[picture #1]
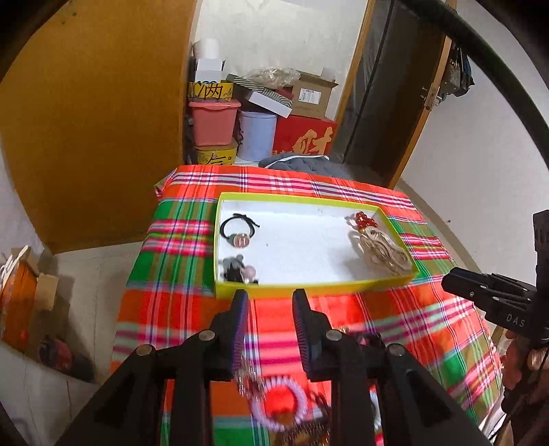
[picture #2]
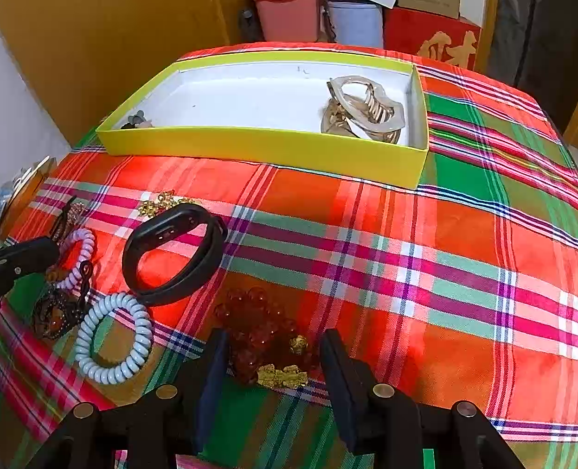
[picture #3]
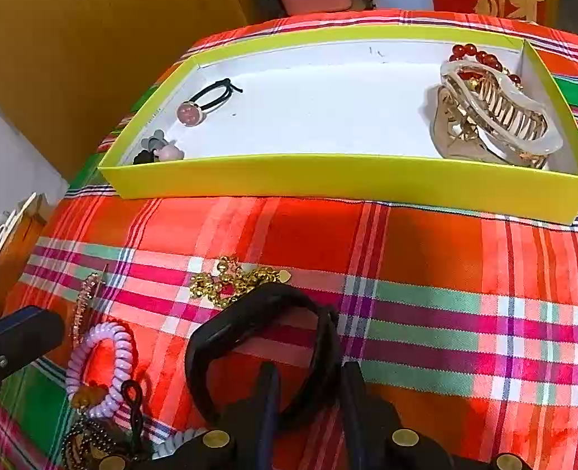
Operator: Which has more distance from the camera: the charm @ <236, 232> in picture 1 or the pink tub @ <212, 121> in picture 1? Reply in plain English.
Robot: Of the pink tub @ <212, 121> in picture 1 and the charm @ <236, 232> in picture 1, the one with the larger depth is the pink tub.
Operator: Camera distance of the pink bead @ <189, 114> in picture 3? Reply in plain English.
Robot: From the lens, the pink bead @ <189, 114> in picture 3 is about 245 mm away.
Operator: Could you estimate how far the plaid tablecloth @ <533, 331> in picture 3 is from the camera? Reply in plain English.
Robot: The scene depth at the plaid tablecloth @ <533, 331> in picture 3 is 107 mm.
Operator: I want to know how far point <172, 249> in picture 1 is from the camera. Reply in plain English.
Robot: The distance between the lens and point <172, 249> in picture 1 is 244 mm.
